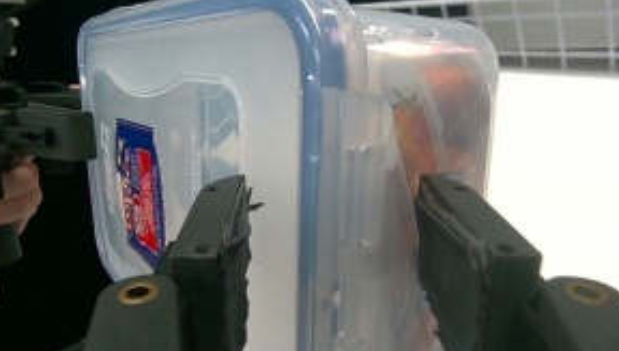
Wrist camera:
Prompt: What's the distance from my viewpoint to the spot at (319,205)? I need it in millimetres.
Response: 89 millimetres

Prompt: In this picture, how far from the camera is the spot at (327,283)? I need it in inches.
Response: 3.6 inches

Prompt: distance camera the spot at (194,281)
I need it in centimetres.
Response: 7.1 centimetres

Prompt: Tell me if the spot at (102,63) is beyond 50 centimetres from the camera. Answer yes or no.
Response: no

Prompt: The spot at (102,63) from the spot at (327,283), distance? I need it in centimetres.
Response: 18.7 centimetres

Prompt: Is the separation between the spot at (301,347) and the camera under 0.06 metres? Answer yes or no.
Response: no

